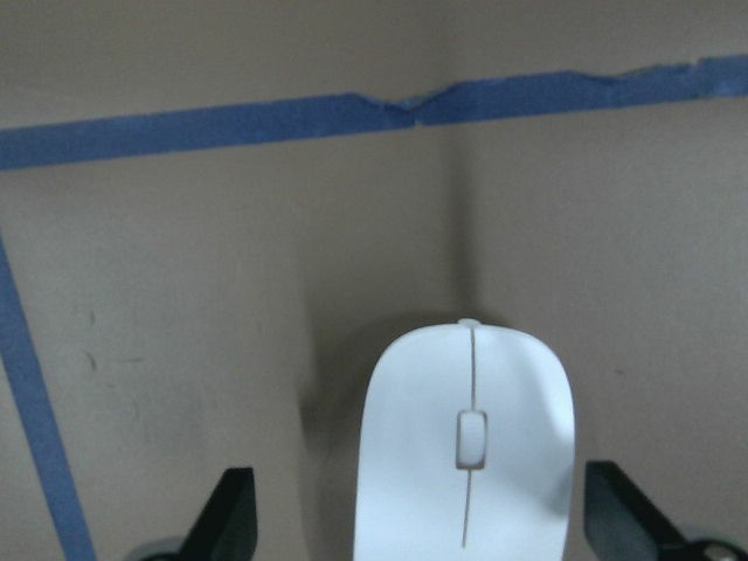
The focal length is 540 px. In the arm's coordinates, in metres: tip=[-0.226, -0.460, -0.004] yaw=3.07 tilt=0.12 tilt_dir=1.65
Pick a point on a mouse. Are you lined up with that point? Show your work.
Mouse: pixel (465, 447)
Going straight down, the gripper lands at: (416, 476)
Gap right in the image ≈ 0.013 m
Gap up in the image ≈ 0.011 m
Image right, in the arm's axes = (cos(yaw), sin(yaw)) = (cos(3.07), sin(3.07)) = (-0.997, 0.072)
Image up, in the arm's axes = (-sin(yaw), cos(yaw)) = (-0.072, -0.997)
Move = gap right × image right + gap up × image up = 0.013 × (-0.997, 0.072) + 0.011 × (-0.072, -0.997) = (-0.014, -0.010) m
Goal = tip + move = (-0.226, -0.460) + (-0.014, -0.010) = (-0.240, -0.470) m
Length of the move = √((-0.014)² + (-0.010)²) = 0.017 m
Lined up (within 0.02 m)? 0.017 < 0.02, so yes
